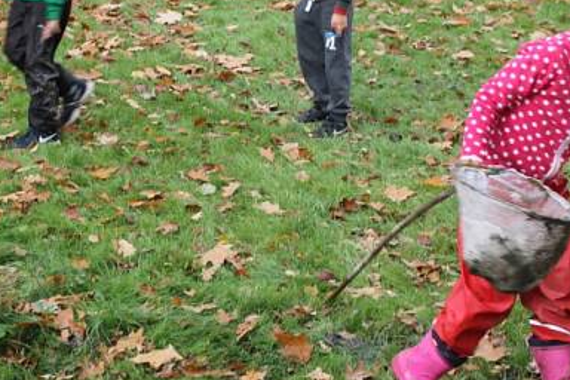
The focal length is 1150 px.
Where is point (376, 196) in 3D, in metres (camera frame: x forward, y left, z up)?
(6.66, -0.52, -0.04)

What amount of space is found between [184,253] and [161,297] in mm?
421

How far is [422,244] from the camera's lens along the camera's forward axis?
20.3 ft

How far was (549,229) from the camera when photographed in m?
4.00

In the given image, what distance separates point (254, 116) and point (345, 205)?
57.6 inches

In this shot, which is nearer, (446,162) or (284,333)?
(284,333)

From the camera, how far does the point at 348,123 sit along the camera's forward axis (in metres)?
7.54

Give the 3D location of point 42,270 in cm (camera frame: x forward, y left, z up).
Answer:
(573, 121, -41)

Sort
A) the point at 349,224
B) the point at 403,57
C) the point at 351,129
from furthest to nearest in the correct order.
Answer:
the point at 403,57
the point at 351,129
the point at 349,224

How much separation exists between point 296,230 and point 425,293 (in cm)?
87

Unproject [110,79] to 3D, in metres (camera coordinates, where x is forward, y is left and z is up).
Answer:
(8.14, 1.24, 0.79)

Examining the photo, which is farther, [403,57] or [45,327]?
[403,57]

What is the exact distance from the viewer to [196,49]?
888cm

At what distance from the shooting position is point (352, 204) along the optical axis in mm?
6530

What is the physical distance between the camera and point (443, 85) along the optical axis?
8471 millimetres

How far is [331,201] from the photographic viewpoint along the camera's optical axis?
657 centimetres

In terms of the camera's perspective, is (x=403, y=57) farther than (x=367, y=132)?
Yes

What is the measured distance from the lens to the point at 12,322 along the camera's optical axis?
17.5 ft

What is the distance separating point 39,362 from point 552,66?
8.62ft

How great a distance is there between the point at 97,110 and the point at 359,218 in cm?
217

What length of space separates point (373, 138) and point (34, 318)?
2.92 meters

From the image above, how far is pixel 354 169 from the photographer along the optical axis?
7.02m

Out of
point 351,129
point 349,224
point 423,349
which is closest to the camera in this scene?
point 423,349
